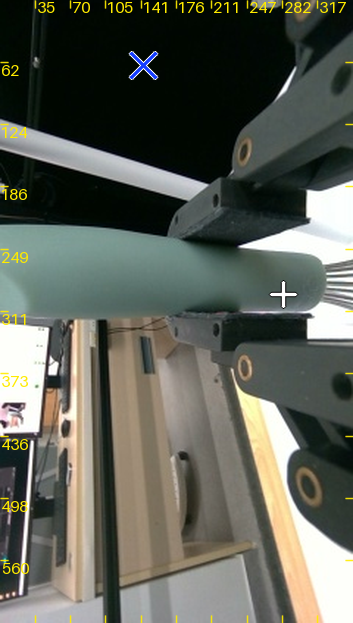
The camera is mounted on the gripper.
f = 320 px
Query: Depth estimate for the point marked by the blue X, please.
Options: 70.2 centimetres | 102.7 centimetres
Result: 102.7 centimetres
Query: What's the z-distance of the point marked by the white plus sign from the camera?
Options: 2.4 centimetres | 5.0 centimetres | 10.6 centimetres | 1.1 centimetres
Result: 10.6 centimetres
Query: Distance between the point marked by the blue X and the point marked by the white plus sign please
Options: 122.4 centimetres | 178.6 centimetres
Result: 122.4 centimetres
